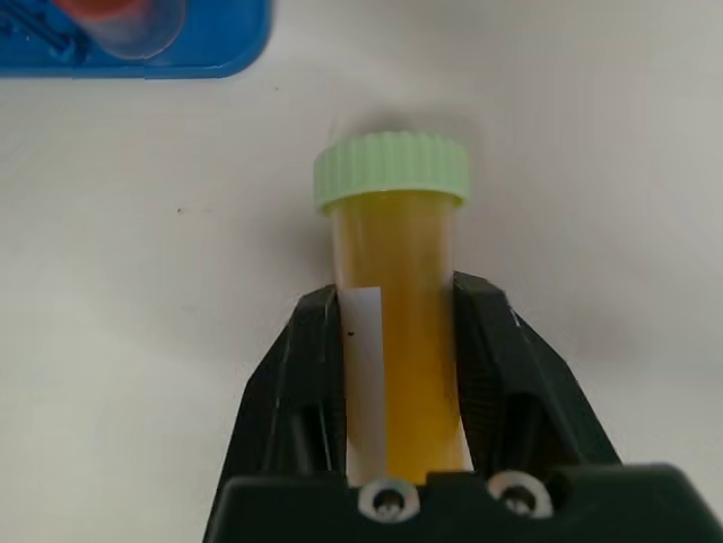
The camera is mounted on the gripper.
- If you measured straight from the surface at (120,50) to the tube at (399,260) with a ruler, what would you get in centimetres? No need to be exact. Digits only.
= 10
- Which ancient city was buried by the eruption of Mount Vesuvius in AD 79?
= Pompeii
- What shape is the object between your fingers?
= A cylinder
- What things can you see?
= A capped tube, black gripper fingers, a blue tray, a red-topped clear container, a white surface
- Please compute the straight-line distance between the surface at (385,89) and the surface at (636,456). [centimetres] No need to be exact. Digits only.
= 11
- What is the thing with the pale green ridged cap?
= It is a capped tube with yellow-orange contents and a white label.
- Compare the depth of the surface at (442,194) and the surface at (120,50); which is closer to the camera?
= surface at (442,194)
- Determine whether the surface at (441,104) is positioned farther from the camera than the tube at (399,260).
= Yes
